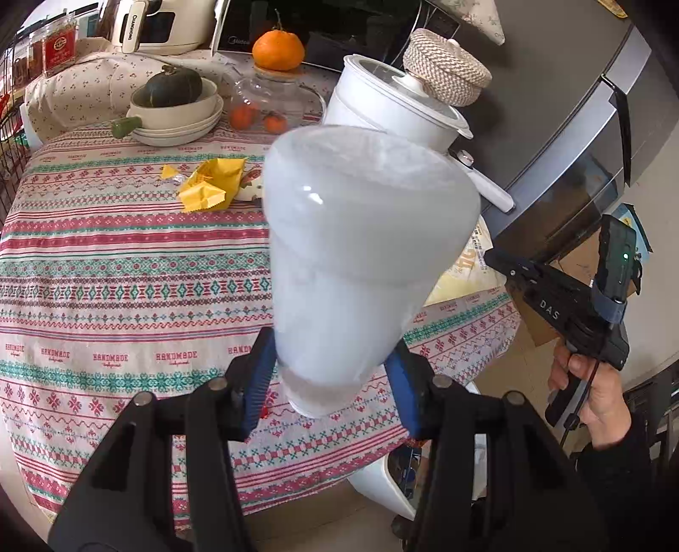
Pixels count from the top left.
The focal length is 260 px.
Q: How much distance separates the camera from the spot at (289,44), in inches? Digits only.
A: 10.7
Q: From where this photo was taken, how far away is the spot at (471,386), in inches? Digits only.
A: 14.0
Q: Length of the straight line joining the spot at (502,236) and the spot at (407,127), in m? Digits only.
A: 0.391
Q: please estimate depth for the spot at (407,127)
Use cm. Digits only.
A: 30.7
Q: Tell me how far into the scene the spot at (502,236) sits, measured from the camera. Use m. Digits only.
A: 0.520
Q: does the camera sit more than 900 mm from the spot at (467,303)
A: no
